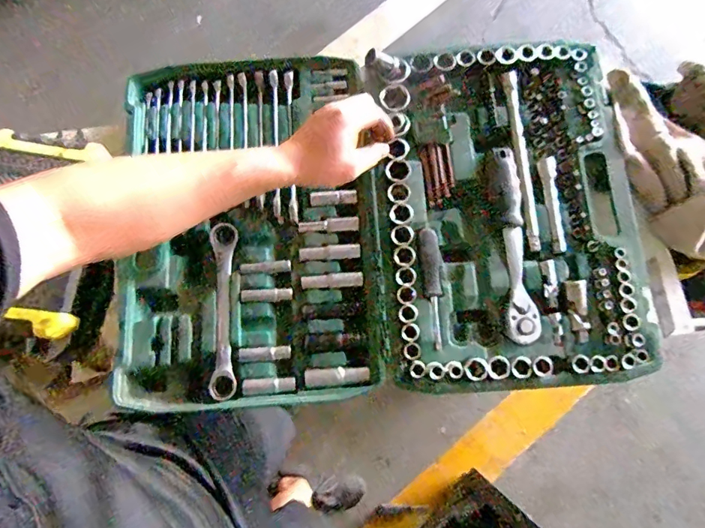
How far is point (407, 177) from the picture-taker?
570 mm

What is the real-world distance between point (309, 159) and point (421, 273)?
0.196m

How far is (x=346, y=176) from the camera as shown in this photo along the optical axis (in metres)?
0.480

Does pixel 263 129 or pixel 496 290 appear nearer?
pixel 496 290

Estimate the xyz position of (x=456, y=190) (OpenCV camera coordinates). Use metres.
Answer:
(0.134, -0.094, 0.570)

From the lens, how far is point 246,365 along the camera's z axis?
0.540m

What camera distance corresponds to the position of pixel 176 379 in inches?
20.99

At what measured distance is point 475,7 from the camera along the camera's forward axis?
151.9cm

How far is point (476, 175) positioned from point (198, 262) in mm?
373

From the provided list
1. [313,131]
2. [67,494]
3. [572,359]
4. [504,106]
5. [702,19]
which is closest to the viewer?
[67,494]

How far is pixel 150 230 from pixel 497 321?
0.400 metres

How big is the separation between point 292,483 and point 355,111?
1038mm

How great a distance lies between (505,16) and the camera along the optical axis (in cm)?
149.9

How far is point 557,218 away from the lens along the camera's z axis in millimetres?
558

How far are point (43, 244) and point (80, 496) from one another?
0.646 ft

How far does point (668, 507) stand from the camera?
128.9cm

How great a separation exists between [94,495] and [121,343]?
292 millimetres

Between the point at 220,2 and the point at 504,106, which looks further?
the point at 220,2

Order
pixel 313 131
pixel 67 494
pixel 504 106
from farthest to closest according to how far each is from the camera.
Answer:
pixel 504 106
pixel 313 131
pixel 67 494

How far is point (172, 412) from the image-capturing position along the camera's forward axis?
0.520m

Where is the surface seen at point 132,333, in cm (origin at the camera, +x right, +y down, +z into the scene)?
(-27.2, 8.6, 54.5)

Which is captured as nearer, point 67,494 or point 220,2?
point 67,494

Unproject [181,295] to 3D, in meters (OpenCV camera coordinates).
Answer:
(-0.216, 0.039, 0.557)
